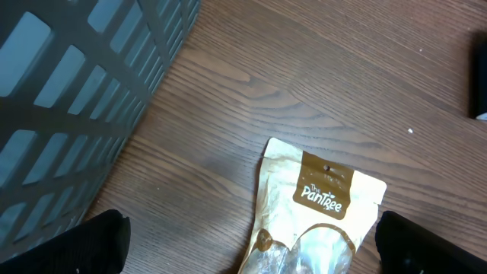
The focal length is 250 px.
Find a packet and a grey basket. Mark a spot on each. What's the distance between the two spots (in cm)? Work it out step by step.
Packet: at (320, 198), depth ≈ 27.7 cm
Grey basket: at (88, 49), depth ≈ 11.2 cm
Offset in the image plane ≈ 19.1 cm
Depth offset = 27.7 − 11.2 = 16.5 cm
Distance = √(offset in the image plane² + depth offset²) = √(19.1² + 16.5²) = 25.2 cm
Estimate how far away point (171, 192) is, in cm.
27.9
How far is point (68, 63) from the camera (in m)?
0.105
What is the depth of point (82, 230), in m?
0.074
